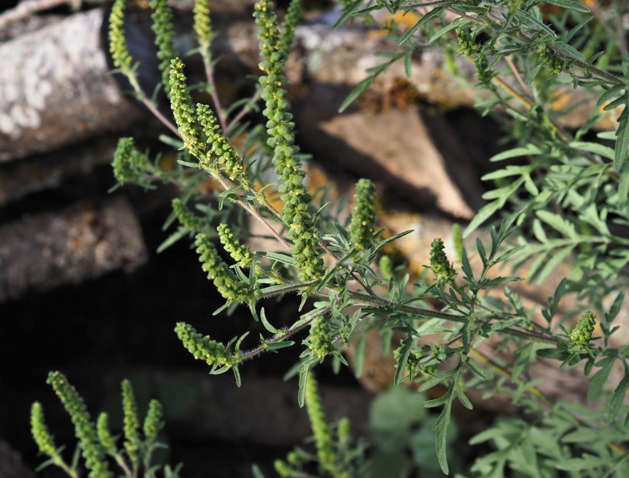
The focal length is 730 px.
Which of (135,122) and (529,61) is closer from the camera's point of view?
(529,61)

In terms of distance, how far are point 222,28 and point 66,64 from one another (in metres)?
0.88

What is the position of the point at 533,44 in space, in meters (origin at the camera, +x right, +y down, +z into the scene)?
(0.45, -0.40, 1.49)

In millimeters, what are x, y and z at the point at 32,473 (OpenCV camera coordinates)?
(-1426, 1187, 3837)

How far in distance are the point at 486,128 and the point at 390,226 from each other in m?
1.19

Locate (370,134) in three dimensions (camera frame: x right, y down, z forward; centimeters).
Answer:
(32, -59, 414)

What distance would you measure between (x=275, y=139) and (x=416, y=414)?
2.98 m

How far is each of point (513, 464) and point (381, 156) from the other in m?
1.96

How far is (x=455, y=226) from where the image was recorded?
2.30 meters

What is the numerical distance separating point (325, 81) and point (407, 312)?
2711mm

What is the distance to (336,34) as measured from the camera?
398cm

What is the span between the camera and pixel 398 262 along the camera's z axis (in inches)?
139

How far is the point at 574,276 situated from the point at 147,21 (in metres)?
2.66

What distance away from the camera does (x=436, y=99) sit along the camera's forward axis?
4.02m

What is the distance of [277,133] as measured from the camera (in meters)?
1.44

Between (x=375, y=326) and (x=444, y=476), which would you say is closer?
(x=375, y=326)

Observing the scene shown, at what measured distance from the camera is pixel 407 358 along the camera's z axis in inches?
64.9

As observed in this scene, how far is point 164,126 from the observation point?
3920 mm

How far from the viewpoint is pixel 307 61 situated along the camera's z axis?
158 inches

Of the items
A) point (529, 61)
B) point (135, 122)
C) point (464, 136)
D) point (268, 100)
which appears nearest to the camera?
point (268, 100)

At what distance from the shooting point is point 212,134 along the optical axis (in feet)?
4.60

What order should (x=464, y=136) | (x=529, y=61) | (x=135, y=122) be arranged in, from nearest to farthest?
1. (x=529, y=61)
2. (x=135, y=122)
3. (x=464, y=136)

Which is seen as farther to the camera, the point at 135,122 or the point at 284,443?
the point at 284,443
